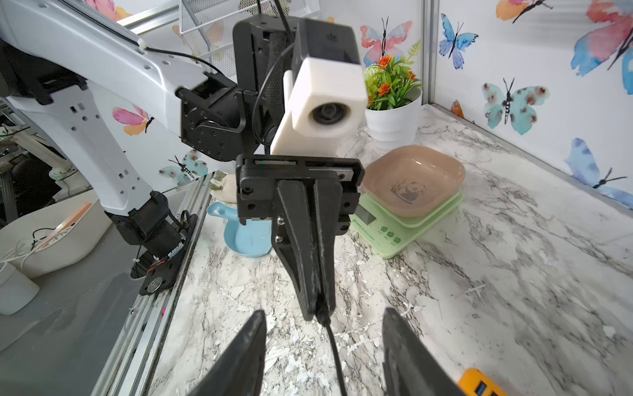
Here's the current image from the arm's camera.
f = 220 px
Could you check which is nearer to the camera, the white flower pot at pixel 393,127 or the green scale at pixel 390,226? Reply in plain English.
Checking the white flower pot at pixel 393,127 against the green scale at pixel 390,226, the one with less depth is the green scale.
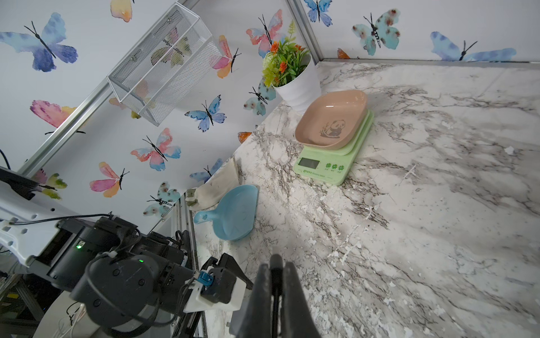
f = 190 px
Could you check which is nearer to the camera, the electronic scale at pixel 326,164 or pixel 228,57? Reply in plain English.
Checking the electronic scale at pixel 326,164 against pixel 228,57, the one with less depth is the electronic scale at pixel 326,164.
